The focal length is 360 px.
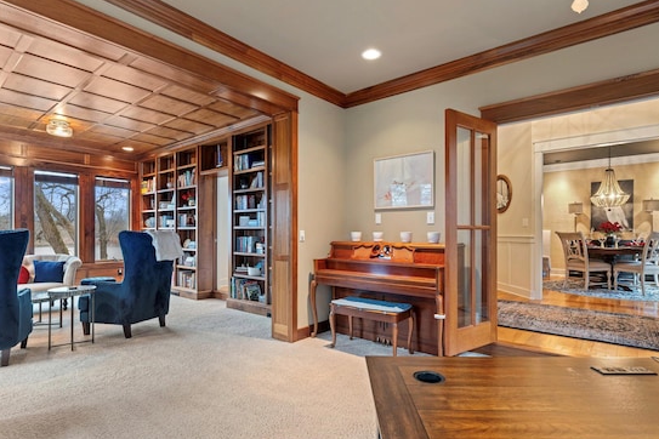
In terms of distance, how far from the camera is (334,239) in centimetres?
432

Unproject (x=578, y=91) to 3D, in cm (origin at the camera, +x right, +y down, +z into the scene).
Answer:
(202, -104, 292)

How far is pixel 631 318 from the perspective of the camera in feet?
14.0

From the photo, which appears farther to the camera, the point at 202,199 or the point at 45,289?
the point at 202,199

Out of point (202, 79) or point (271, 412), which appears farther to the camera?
point (202, 79)

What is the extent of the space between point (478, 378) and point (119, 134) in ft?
20.8

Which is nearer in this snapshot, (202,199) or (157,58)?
(157,58)

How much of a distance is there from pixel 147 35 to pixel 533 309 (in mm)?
5273

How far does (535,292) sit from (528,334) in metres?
2.13

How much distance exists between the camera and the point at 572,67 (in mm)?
2974

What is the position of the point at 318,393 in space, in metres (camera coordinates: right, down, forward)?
(-0.08, 1.23, 2.54)

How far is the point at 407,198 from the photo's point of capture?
3900mm

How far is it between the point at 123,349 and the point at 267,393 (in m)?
1.83

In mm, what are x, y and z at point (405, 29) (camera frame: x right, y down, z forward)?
(627, -1550, 2990)

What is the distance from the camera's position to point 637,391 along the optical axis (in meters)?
0.96

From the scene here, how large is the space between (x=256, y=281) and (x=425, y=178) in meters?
3.02

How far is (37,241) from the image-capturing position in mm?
6103

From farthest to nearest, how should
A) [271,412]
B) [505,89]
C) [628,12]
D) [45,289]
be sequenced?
1. [45,289]
2. [505,89]
3. [628,12]
4. [271,412]

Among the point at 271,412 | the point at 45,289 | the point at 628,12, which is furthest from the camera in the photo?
the point at 45,289

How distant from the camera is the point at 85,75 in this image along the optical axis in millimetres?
3627

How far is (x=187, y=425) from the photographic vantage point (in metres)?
2.12

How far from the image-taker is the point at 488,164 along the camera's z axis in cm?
340

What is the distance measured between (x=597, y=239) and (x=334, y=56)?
7.37m
